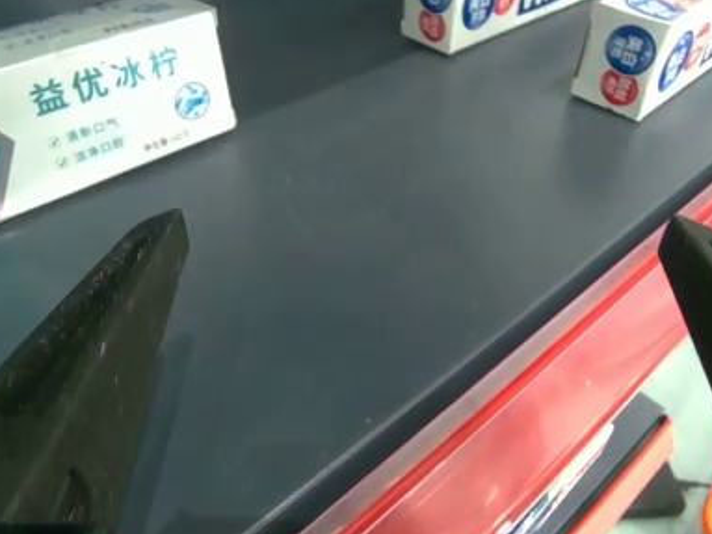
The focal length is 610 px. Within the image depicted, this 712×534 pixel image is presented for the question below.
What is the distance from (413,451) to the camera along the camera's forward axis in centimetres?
15.9

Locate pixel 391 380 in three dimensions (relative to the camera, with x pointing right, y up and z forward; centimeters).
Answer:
(1.0, -3.2, 17.3)

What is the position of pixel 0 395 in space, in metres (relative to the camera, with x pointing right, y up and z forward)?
(-0.047, -0.017, 0.082)

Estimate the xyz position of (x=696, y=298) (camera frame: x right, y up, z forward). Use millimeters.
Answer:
(66, -6, 114)

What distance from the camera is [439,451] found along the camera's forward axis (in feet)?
0.532

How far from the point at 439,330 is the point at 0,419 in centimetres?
12.8

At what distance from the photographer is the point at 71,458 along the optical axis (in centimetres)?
8.3

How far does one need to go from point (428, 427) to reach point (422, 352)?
24 millimetres

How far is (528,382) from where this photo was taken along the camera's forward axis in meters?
0.180

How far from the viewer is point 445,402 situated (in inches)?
6.61

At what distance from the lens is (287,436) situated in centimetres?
16.0

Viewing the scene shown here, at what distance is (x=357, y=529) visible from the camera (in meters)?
0.147

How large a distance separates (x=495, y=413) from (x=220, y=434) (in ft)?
0.252

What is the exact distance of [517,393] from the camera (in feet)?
0.583

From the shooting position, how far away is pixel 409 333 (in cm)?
18.4
